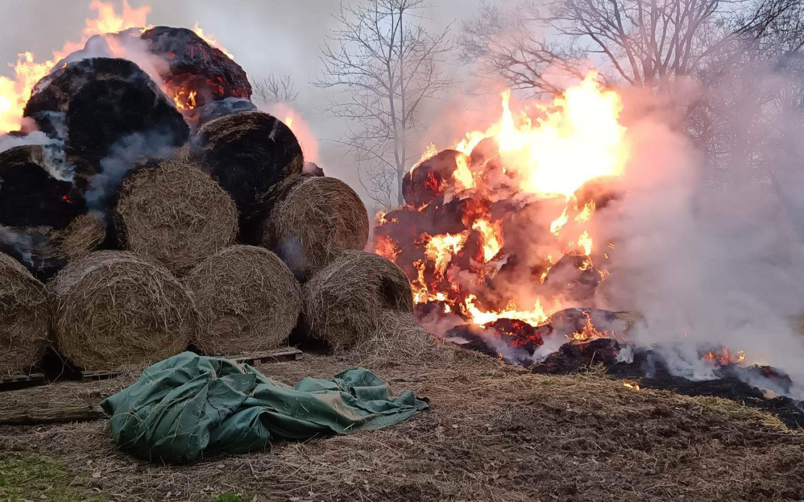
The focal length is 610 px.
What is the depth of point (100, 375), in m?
5.766
